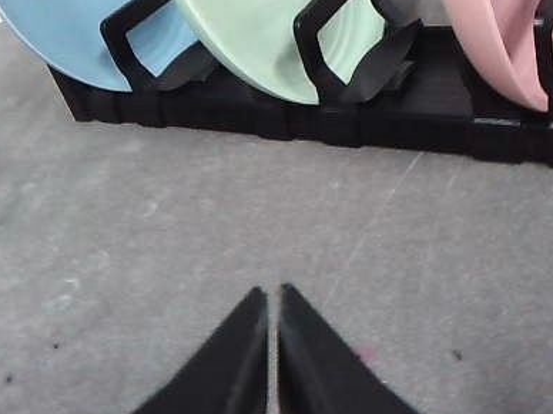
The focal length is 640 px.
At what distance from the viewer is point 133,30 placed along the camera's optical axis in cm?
45.8

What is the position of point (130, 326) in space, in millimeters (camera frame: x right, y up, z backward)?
(-67, -55, -303)

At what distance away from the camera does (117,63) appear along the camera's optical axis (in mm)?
436

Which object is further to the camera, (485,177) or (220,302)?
(485,177)

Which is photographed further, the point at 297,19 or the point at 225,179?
the point at 225,179

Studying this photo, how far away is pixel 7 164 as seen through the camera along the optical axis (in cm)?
46.8

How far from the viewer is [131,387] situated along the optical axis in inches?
10.80

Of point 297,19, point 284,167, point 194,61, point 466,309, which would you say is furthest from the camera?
point 194,61

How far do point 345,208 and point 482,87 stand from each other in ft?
0.298

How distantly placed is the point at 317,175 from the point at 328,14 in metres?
0.094

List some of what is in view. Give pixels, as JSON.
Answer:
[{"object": "black rack", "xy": [401, 105]}]

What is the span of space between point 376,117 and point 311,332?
0.261 meters

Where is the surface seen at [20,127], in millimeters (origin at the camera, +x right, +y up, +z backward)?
(-205, 64, -512)

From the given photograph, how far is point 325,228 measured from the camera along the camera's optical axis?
32.3 cm

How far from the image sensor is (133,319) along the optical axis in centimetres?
30.7

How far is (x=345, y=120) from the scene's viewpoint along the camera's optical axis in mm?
363

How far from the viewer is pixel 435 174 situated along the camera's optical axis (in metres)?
0.334

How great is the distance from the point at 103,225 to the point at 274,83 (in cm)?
12.9
